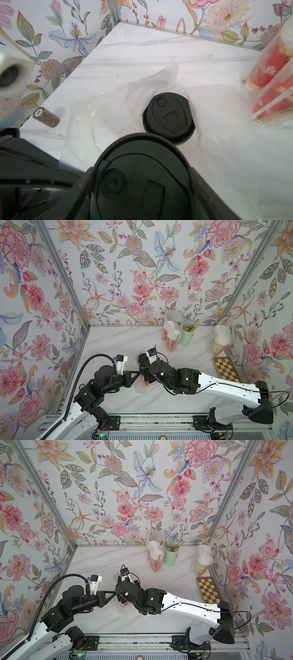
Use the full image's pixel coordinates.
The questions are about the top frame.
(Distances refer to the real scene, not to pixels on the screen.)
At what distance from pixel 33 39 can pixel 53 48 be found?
0.234 feet

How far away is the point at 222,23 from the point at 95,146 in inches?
25.34

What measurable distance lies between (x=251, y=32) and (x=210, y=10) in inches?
6.79

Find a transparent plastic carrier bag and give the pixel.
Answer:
(102, 123)

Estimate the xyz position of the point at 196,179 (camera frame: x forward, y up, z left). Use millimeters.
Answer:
(79, -40, -31)

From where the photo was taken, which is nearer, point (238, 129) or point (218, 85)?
point (238, 129)

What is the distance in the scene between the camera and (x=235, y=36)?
20.09 inches

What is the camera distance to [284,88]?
262 mm

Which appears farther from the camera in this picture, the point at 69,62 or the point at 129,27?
the point at 129,27

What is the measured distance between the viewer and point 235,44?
517 mm

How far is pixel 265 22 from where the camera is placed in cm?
44.3

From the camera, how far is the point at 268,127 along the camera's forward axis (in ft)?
1.159

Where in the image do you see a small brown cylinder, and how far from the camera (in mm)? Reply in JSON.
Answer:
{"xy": [46, 117], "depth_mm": 376}

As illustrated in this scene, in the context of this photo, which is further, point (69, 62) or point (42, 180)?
point (69, 62)

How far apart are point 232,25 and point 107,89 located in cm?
54.1

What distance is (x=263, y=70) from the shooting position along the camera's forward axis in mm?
336

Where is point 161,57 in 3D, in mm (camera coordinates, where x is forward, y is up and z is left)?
(510, 206, -63)

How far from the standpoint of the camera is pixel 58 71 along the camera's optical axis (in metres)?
0.541

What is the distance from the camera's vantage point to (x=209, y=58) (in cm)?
48.2
